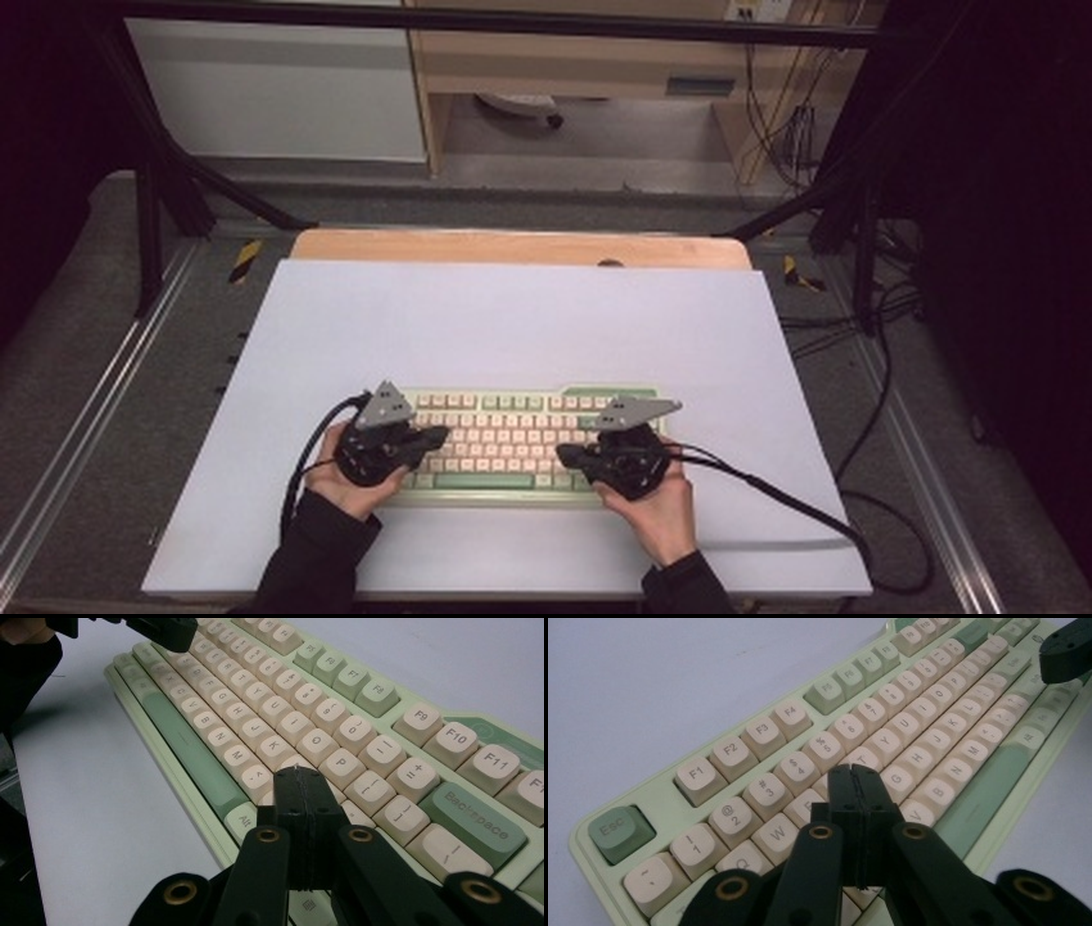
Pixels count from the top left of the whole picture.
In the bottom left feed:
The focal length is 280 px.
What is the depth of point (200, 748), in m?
0.167
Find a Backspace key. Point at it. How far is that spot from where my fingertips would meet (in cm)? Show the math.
Where the fingertips would meet: pixel (293, 787), depth: about 11.2 cm
Backspace key: pixel (478, 816), depth: about 11.3 cm
Forward = object depth - fingertip depth = 11.3 - 11.2 = 0.1 cm
Right of the fingertips: about 7.6 cm
Down from the fingertips: about 1.2 cm
Total distance = sqrt(forward^2 + right^2 + down^2) = sqrt(0.1^2 + 7.6^2 + 1.2^2) = 7.7 cm
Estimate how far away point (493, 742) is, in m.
0.135
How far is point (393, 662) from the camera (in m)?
0.221
